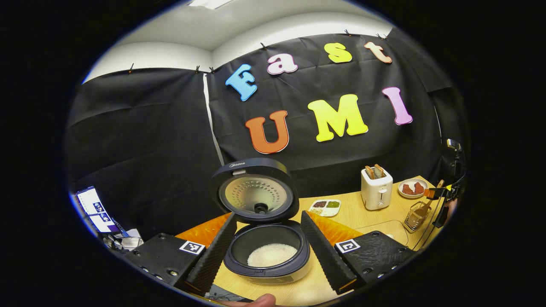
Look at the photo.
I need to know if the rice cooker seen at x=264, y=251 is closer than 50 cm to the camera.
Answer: yes
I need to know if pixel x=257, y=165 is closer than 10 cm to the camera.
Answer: no
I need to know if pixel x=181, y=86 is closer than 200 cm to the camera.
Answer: yes
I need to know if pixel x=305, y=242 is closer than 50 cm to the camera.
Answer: yes
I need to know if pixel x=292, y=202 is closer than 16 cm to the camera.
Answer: no
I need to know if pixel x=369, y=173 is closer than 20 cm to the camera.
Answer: no
